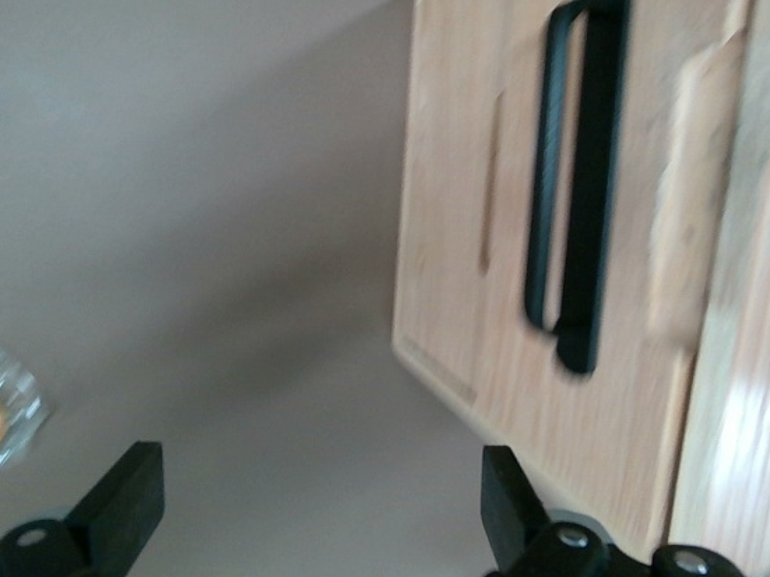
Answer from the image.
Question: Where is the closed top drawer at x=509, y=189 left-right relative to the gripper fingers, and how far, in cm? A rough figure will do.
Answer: right by 11 cm

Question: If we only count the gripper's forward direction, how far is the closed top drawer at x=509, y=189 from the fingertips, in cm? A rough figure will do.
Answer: ~19 cm

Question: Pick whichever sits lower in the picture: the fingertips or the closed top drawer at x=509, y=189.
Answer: the fingertips

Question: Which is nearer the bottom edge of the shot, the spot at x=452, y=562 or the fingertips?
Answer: the spot at x=452, y=562

